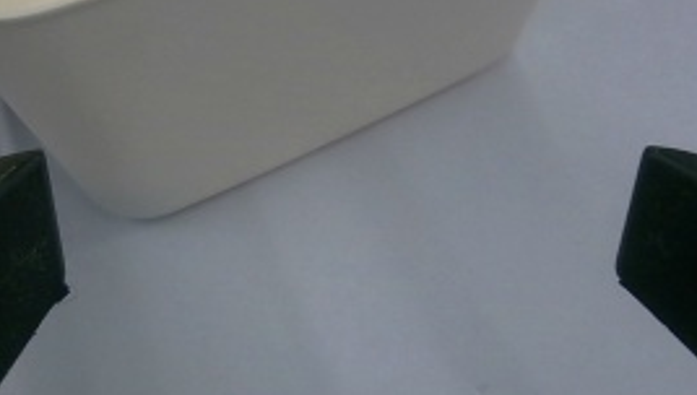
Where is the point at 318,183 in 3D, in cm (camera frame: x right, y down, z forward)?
(-1.5, -0.7, 28.1)

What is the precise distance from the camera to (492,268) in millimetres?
266

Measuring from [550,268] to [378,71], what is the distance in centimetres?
11.9

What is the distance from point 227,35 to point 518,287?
170 millimetres

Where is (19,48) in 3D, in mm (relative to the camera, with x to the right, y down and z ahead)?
(-88, -40, 142)

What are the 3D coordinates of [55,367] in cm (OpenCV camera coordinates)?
(-12.6, 7.3, 23.4)

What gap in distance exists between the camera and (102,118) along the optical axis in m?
0.182

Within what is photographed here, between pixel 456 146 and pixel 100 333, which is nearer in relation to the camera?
pixel 100 333

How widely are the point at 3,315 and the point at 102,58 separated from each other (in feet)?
0.349

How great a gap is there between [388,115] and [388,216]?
0.059 meters

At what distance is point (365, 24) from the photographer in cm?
21.1

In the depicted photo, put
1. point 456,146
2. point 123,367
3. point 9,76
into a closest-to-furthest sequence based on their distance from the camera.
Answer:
point 9,76, point 123,367, point 456,146

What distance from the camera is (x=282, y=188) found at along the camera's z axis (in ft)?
0.914

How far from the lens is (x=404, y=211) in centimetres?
27.6

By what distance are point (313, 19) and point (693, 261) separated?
14.3cm

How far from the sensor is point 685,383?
248 mm

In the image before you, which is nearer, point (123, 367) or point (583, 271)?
point (123, 367)

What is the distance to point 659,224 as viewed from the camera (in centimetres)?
8.7

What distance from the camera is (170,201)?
25.1 cm

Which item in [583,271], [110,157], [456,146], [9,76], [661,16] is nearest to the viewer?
[9,76]

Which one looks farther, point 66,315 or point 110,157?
point 66,315

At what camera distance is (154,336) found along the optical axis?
0.797ft

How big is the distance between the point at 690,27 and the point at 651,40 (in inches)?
1.08
